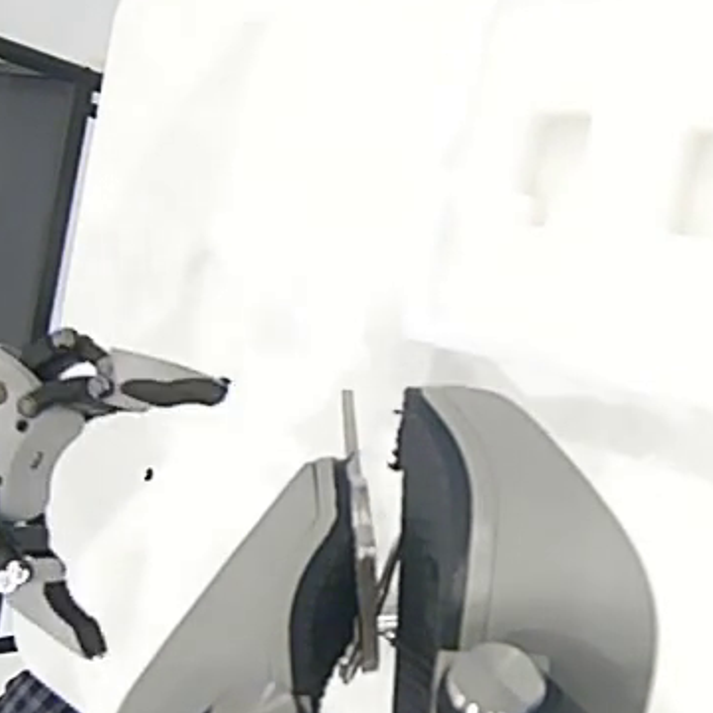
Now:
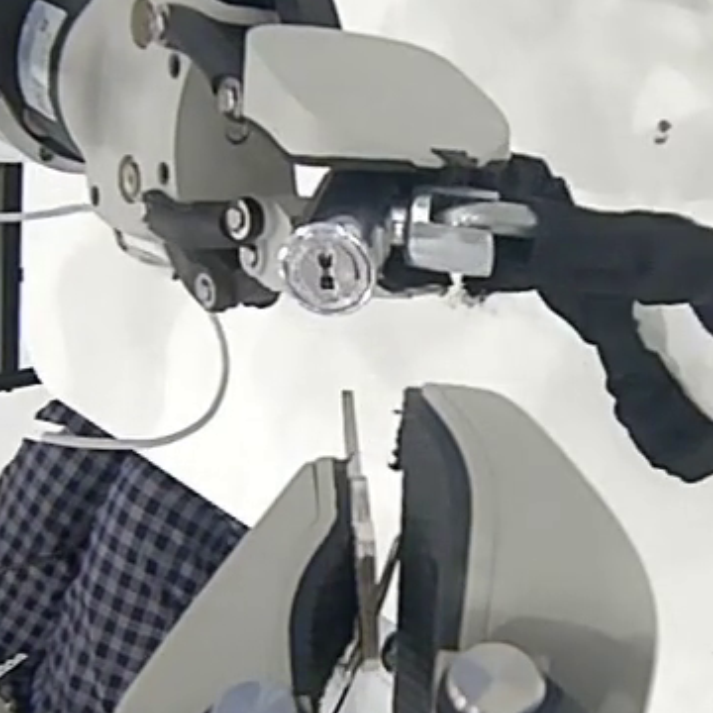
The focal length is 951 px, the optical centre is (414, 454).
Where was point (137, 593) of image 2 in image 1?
out of view
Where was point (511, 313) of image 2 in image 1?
hidden
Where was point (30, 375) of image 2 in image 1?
[7, 643]
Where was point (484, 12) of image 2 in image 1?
[394, 413]
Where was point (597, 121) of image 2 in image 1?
hidden
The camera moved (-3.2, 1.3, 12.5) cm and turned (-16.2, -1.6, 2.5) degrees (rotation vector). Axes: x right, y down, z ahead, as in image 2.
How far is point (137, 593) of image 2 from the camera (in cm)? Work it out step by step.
In image 1: out of view, so can't triangulate
Depth ≈ 84.4 cm
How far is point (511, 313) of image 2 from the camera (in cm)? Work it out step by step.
In image 1: hidden, so can't triangulate
Depth ≈ 44.4 cm
